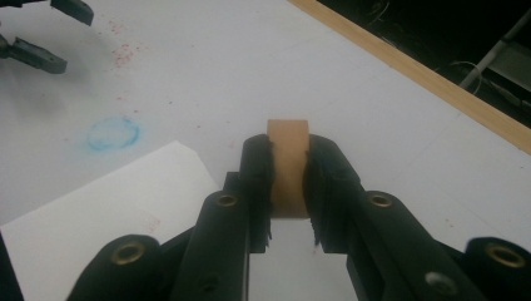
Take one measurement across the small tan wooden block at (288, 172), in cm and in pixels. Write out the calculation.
Real size ≈ 3.6 cm
Endpoints: (288, 121), (288, 217)
Size in the image = 217 - 121 = 96 px
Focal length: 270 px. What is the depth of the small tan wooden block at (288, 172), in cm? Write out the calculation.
Distance from the camera = focal length × real size / size in the image = 270 × 3.6 / 96 = 10.1 cm
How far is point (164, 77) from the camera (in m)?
0.339
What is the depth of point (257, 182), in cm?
7.7
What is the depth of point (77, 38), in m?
0.363
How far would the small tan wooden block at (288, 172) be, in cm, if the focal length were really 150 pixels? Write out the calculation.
Distance from the camera = focal length × real size / size in the image = 150 × 3.6 / 96 = 5.6 cm
